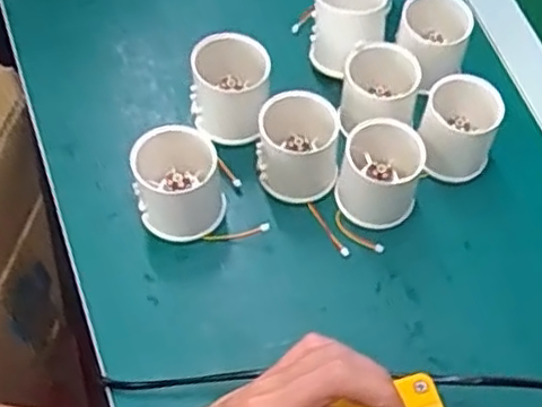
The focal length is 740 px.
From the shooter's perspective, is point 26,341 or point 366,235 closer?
point 366,235

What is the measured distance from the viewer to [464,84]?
50.1 centimetres

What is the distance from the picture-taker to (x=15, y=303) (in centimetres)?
61.0

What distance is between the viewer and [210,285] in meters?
0.482

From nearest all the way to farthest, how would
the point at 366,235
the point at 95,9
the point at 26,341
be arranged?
the point at 366,235, the point at 26,341, the point at 95,9

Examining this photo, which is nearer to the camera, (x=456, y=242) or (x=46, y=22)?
(x=456, y=242)

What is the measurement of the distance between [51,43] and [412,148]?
573 mm

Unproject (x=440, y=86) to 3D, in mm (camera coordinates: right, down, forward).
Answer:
(115, -77, 503)

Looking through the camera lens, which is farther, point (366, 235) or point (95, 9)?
point (95, 9)

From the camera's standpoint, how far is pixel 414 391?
388mm

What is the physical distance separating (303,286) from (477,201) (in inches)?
5.44

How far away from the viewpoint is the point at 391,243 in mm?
495

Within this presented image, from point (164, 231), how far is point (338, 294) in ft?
0.398

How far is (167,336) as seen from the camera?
1.515ft

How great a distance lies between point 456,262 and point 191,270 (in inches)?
6.94

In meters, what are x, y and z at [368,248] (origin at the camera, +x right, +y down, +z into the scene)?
(0.066, 0.030, 0.491)

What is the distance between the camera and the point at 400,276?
1.593 feet

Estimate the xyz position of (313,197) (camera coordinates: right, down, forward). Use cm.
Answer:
(3.0, -0.3, 51.2)

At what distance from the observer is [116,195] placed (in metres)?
0.517

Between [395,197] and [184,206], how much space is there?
0.140 metres

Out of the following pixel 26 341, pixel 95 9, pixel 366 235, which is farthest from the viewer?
pixel 95 9

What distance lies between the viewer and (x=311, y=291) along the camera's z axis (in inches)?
18.68

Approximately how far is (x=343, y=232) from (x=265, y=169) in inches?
2.62
